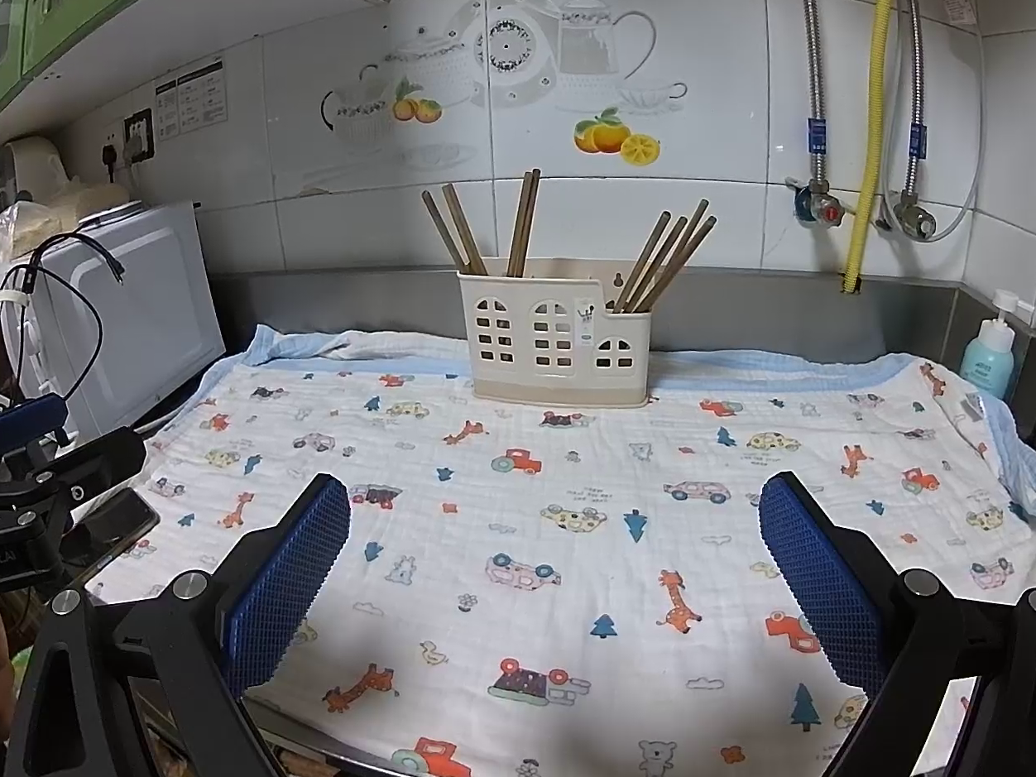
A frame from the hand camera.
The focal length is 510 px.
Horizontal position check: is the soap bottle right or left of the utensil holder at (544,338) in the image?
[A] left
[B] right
[B] right
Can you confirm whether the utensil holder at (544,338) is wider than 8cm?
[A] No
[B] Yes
[B] Yes
